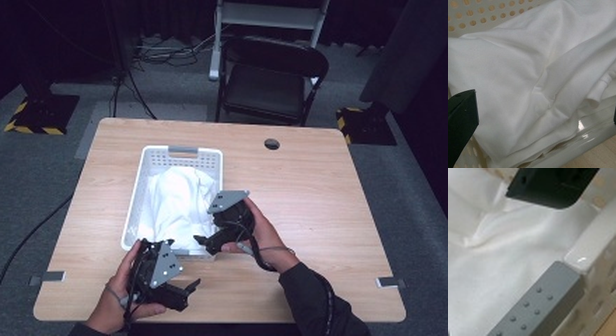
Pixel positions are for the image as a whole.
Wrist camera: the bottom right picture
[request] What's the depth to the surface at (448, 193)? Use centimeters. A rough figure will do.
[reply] Around 20 centimeters
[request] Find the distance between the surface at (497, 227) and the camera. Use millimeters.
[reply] Around 197 millimeters
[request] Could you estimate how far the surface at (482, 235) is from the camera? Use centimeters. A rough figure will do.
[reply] Around 20 centimeters
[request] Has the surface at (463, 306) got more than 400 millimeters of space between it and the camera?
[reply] No
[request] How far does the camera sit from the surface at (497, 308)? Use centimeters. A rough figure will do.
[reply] Around 17 centimeters
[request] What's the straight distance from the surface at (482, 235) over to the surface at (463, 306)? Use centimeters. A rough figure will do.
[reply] Around 4 centimeters
